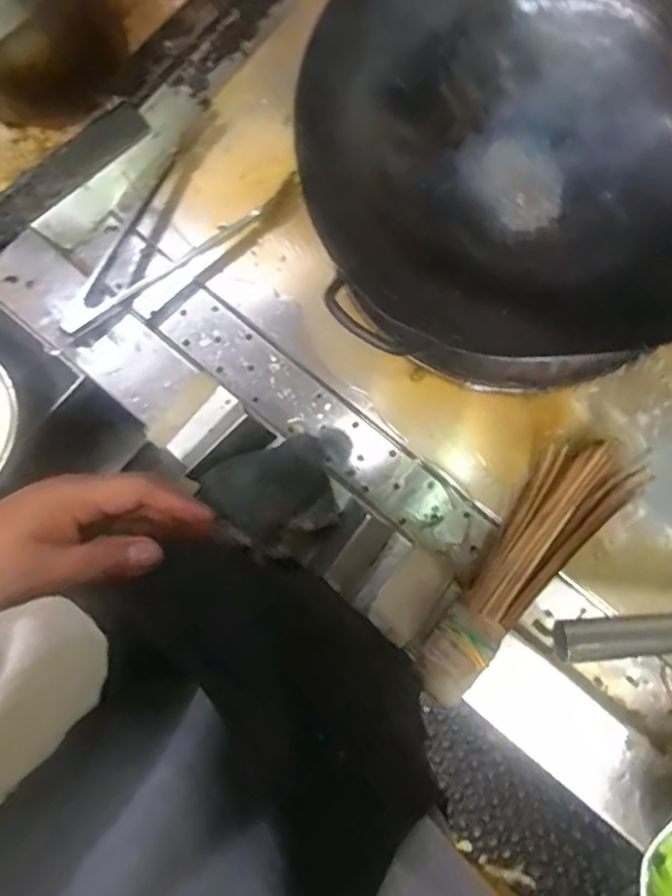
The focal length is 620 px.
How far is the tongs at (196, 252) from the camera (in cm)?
67.7
